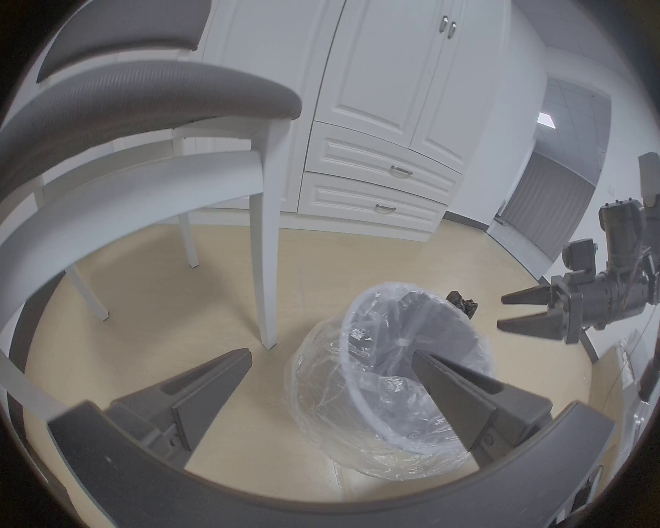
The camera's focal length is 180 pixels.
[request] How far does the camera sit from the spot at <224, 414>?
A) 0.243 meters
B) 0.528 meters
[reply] A) 0.243 meters
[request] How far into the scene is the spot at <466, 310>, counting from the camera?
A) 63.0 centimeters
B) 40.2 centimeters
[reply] B) 40.2 centimeters
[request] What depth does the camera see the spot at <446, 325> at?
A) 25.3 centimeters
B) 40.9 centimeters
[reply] A) 25.3 centimeters
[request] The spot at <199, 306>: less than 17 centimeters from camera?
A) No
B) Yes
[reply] A) No
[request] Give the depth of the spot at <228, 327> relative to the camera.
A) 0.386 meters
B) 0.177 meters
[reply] A) 0.386 meters
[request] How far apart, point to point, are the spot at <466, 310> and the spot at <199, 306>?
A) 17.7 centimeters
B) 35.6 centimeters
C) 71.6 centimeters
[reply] C) 71.6 centimeters
